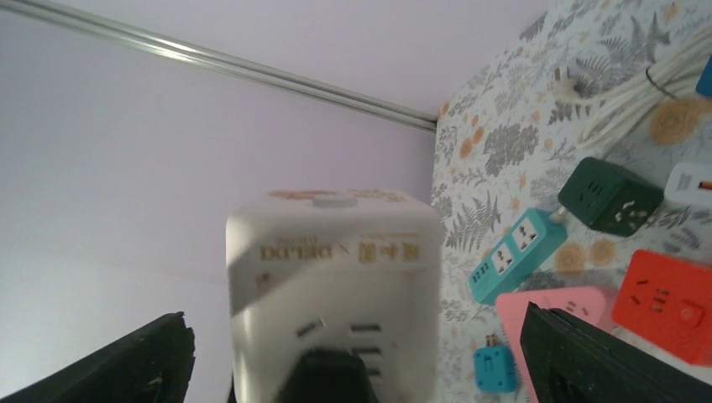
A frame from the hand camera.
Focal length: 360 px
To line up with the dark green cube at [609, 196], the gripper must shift right.
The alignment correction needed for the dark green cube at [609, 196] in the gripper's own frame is 222 mm right and 62 mm down.
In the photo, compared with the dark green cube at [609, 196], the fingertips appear lower.
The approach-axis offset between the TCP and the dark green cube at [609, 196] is 234 mm.
